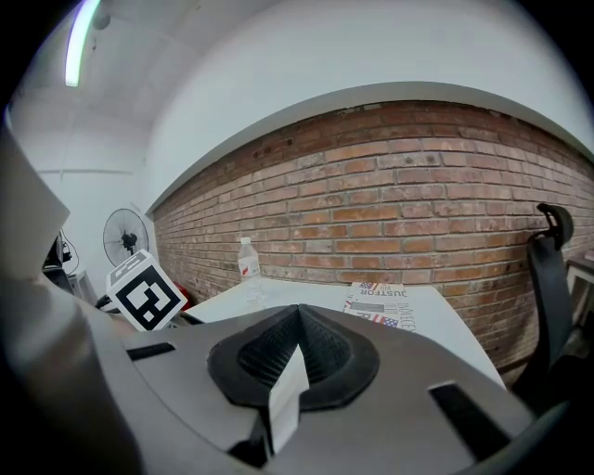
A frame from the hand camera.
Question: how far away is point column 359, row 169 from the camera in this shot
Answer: about 18.0 inches

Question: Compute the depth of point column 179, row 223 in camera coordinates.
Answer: about 43.8 inches

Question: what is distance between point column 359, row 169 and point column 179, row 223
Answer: about 59.9 inches

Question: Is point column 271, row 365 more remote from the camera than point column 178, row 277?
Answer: no

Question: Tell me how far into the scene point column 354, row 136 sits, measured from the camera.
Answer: about 17.6 inches

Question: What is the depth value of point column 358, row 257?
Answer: about 19.4 inches

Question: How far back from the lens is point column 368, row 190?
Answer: about 17.9 inches

